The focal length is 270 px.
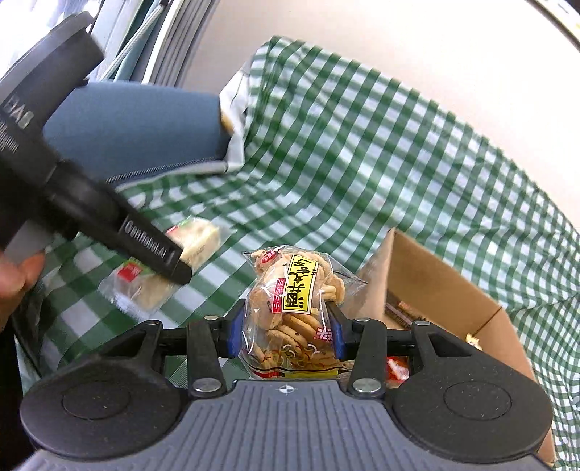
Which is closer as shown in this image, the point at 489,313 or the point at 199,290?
the point at 199,290

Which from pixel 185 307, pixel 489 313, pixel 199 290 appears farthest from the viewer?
pixel 489 313

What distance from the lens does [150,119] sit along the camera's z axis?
36.9cm

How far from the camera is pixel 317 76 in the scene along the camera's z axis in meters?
0.638

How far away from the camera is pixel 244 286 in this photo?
1.195 ft

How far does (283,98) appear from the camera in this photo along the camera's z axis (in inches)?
24.68

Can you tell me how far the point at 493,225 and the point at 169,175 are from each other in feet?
2.633

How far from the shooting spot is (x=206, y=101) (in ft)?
1.705

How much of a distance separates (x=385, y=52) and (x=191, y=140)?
2.133 ft

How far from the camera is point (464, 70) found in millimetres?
581

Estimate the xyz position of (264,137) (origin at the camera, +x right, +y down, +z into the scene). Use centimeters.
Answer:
(-5.8, -27.4, 66.6)

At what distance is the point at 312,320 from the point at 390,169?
62.2 centimetres

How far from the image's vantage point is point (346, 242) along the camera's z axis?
0.606 metres

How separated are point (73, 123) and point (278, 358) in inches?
14.42

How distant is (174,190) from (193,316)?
28.3 cm

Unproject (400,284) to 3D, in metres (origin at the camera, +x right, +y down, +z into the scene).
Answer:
(0.203, 0.075, 0.453)

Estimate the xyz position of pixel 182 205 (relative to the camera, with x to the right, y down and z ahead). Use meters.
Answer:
(-0.184, -0.065, 0.448)

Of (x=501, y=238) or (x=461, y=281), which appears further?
(x=501, y=238)

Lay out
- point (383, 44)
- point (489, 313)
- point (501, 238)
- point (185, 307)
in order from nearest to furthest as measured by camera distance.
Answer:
point (185, 307)
point (489, 313)
point (501, 238)
point (383, 44)

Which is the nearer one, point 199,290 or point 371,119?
point 199,290

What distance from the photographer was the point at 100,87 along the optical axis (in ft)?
0.922

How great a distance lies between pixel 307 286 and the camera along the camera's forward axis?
128 millimetres

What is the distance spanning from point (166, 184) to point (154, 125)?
4.35 inches
